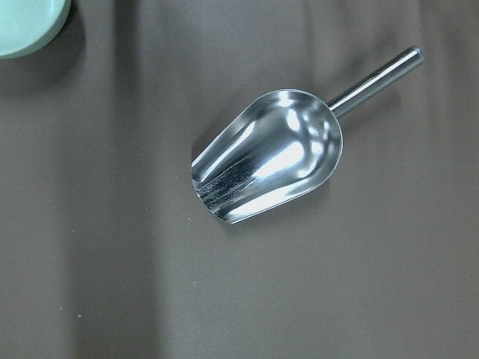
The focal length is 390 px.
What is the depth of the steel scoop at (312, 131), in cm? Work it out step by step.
Physical span ≈ 8.5 cm
Opposite edges: (292, 89), (333, 172)
Span in pixels = √((333 − 292)² + (172 − 89)²) = 93 px
Distance from the camera = focal length × physical span ÷ span in pixels = 390 × 8.5 ÷ 93 = 35.6 cm
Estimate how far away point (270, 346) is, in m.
0.38
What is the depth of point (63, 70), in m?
0.39
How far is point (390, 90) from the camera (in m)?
0.40
